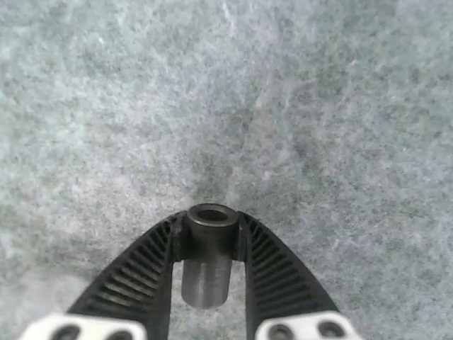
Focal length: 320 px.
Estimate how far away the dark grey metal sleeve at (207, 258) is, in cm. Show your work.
Actual size ≈ 3.9 cm
Opposite edges: (203, 308), (212, 204)
Size in the image = √((212 - 203)² + (308 - 204)²) = 104 px
Distance from the camera = focal length × actual size / size in the image = 320 × 3.9 / 104 = 12.0 cm
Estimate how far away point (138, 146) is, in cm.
13.1
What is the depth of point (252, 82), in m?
0.125
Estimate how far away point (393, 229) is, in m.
0.138
